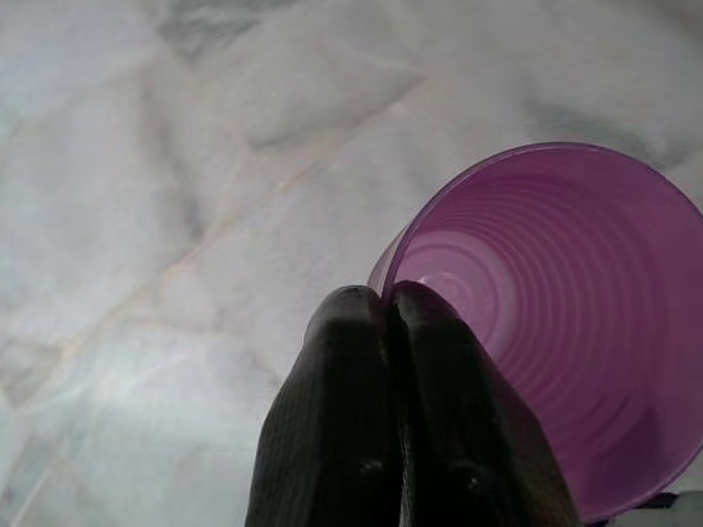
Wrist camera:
**Question:** Find the distance between the floor at 122,191 and the purple cup at 575,331.
a) 133.0 cm
b) 19.6 cm
c) 70.2 cm
d) 37.1 cm
**Answer:** c

**Question:** Find the distance between pixel 164,83 and pixel 13,39.
a) 43.6 cm
b) 25.9 cm
**Answer:** b

**Question:** Find the distance between pixel 99,379 and pixel 301,221.
a) 137.1 cm
b) 273.8 cm
c) 68.6 cm
d) 34.3 cm
**Answer:** d

**Question:** Find the distance between pixel 167,500 and pixel 567,330.
a) 66.6 cm
b) 93.5 cm
**Answer:** a

**Question:** What is the depth value of the purple cup at 575,331?
a) 93.0 cm
b) 14.9 cm
c) 50.5 cm
d) 27.4 cm
**Answer:** b

